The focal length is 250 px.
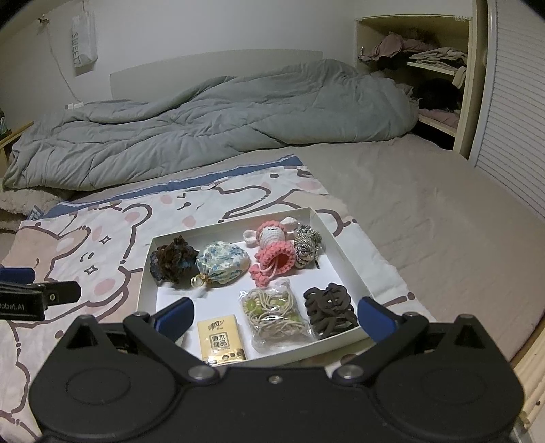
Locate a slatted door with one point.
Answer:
(514, 112)

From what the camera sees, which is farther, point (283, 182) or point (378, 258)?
point (283, 182)

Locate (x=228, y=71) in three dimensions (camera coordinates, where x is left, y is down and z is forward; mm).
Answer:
(254, -850, 1083)

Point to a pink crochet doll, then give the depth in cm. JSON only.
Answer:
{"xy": [274, 248], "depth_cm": 39.3}

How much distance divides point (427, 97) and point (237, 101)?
3.145 feet

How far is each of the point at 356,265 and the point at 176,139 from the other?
0.731m

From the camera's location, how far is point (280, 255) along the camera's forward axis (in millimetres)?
403

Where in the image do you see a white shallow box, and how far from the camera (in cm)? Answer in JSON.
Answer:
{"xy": [344, 258], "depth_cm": 38.0}

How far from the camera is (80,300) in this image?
365 millimetres

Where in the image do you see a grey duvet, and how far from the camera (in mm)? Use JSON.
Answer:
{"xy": [204, 123], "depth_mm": 841}

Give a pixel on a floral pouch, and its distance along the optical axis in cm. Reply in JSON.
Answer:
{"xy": [223, 260], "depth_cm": 40.7}

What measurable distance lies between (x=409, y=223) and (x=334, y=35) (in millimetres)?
1275

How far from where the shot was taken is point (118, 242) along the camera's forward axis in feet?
1.637

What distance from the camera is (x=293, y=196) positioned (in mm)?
586

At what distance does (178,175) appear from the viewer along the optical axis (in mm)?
771

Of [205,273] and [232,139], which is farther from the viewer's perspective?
[232,139]

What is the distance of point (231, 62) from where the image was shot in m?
1.064

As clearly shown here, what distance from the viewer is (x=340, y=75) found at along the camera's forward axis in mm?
1058

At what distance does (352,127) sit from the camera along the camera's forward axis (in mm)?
909

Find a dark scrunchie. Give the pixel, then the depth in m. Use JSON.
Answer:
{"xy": [173, 258], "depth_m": 0.368}

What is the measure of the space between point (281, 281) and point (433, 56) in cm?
120.0

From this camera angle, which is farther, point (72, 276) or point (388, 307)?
point (72, 276)

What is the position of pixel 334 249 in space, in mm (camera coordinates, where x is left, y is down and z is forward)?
(-93, 21, 411)
